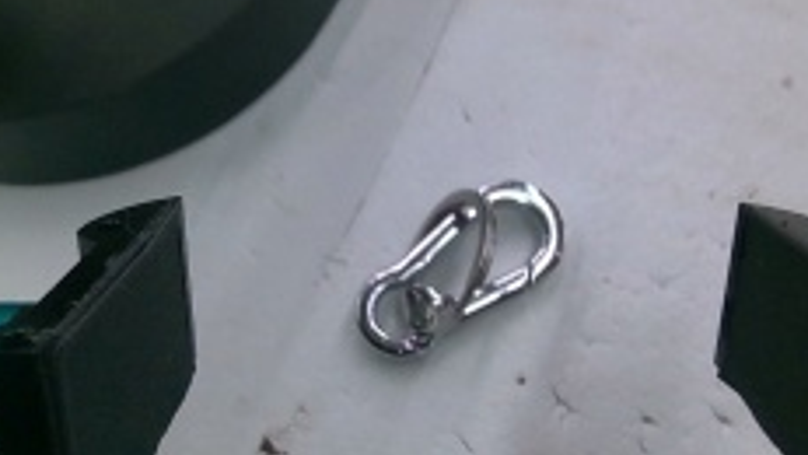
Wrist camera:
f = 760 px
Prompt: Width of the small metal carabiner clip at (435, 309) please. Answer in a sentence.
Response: A grasp on the small metal carabiner clip at (435, 309) requires a jaw opening of about 0.023 m.

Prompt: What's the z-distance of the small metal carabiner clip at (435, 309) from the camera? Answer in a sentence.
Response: The small metal carabiner clip at (435, 309) lies at roughly 0.154 m from the camera.

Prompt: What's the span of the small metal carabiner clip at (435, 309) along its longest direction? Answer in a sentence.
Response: The span of the small metal carabiner clip at (435, 309) along its longest direction is 0.048 m.

